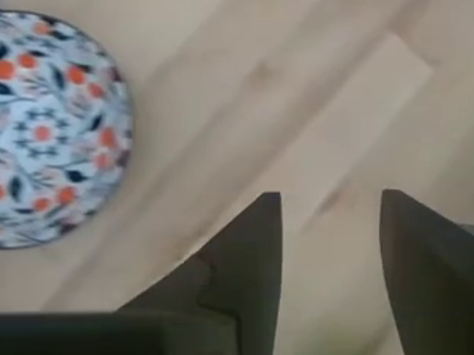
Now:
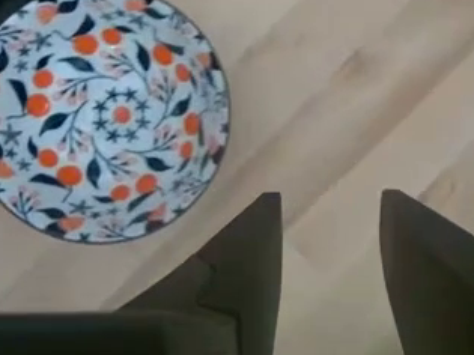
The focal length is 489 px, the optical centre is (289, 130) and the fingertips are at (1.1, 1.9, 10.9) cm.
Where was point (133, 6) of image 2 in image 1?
[39, 30]
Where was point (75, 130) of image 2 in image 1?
out of view
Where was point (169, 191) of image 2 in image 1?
[85, 199]
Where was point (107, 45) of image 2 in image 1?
[24, 69]
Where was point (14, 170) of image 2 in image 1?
out of view
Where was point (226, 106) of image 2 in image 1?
[129, 114]
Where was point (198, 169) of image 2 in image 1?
[110, 175]
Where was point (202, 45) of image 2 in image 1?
[104, 61]
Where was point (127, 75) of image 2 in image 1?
[45, 97]
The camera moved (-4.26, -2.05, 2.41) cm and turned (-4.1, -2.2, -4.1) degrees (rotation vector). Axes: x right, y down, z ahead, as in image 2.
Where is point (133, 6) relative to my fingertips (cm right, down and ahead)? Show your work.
Same point in image 1: (39, 30)
Lens distortion: small
With the camera's turn undone = (39, 30) rotated by (4.1, 2.2, 4.1) degrees = (67, -22)
Parallax in x = 67 − 133 = -66 px
Pixels from centre = 67 − 289 = -222 px
Depth = (focal length × move right − pixels from centre × move ahead) ÷ parallax = (489 × (-4.26) − (-222) × 2.41) ÷ (-66) = (-2083.14 − (-535.02)) ÷ (-66) = -1548.12 ÷ (-66) = 23.5 cm
Right of the camera = (x − centre x) × depth ÷ focal length = (133 − 289) × 23.5 ÷ 489 = -7.5 cm
Down from the camera = (y − centre y) × depth ÷ focal length = (6 − 130) × 23.5 ÷ 489 = -6.0 cm
From the fingertips = (right, down, depth) − fingertips = (-7.5, -6.0, 23.5) − (1.1, 1.9, 10.9) = (-8.6, -7.9, 12.6) cm
Between the fingers? no
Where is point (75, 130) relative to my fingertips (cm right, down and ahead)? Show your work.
Same point in image 1: out of view, so can't triangulate
Depth by eye ≈ 25.9 cm
Right of the camera = (x − centre x) × depth ÷ focal length = (75 − 289) × 25.9 ÷ 489 = -11.3 cm
Down from the camera = (y − centre y) × depth ÷ focal length = (130 − 130) × 25.9 ÷ 489 = 0.0 cm
From the fingertips = (right, down, depth) − fingertips = (-11.3, 0.0, 25.9) − (1.1, 1.9, 10.9) = (-12.4, -1.9, 15.0) cm
Between the fingers? no
